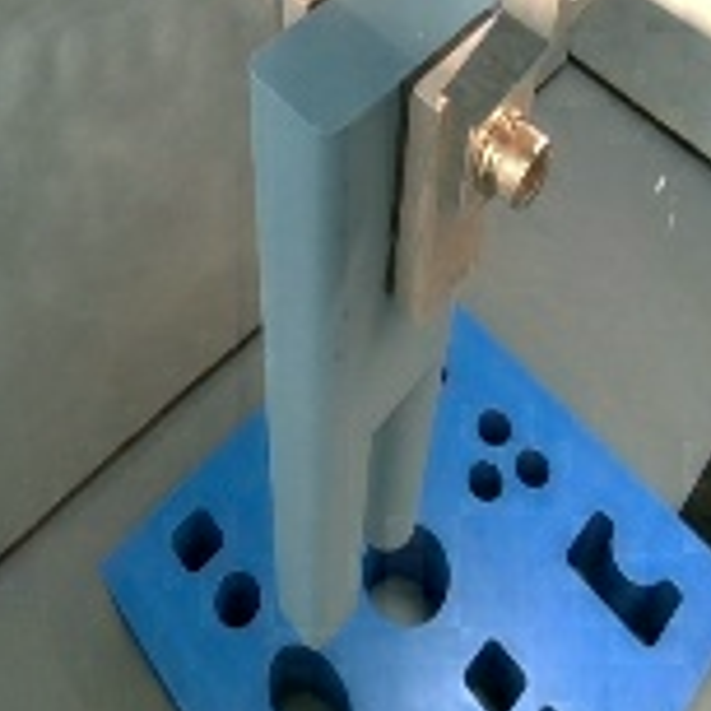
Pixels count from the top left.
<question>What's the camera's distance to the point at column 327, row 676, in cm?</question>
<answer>roughly 34.9 centimeters</answer>
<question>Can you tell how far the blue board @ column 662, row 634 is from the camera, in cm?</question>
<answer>roughly 34.7 centimeters</answer>
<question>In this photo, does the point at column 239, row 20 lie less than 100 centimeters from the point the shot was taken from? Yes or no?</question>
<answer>yes</answer>
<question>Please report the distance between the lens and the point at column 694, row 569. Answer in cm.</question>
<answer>roughly 36.3 centimeters</answer>
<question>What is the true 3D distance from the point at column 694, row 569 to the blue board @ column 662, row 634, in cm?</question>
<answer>roughly 3.4 centimeters</answer>
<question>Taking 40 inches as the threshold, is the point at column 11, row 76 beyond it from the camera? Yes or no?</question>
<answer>no</answer>
